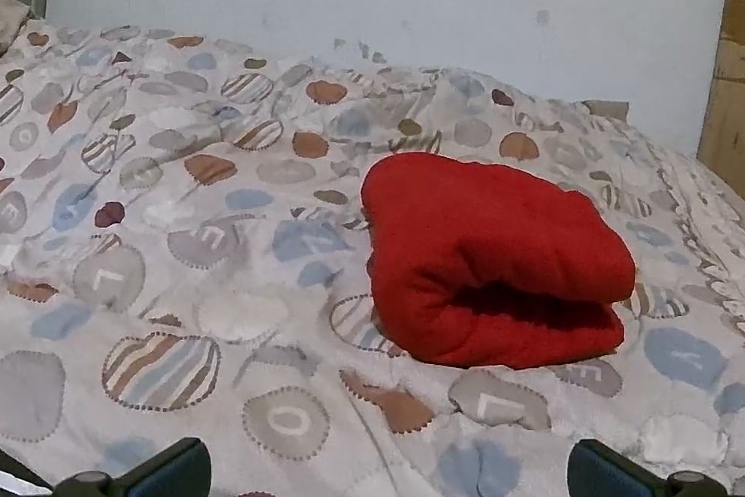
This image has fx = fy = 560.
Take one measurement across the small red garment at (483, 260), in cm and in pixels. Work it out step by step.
True size ≈ 17.6 cm
Endpoints: (372, 256), (634, 267)
Size in pixels = √((634 - 372)² + (267 - 256)²) = 262 px
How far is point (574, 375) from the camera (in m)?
0.369
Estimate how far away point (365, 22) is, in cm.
153.8
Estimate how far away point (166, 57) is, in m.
0.807
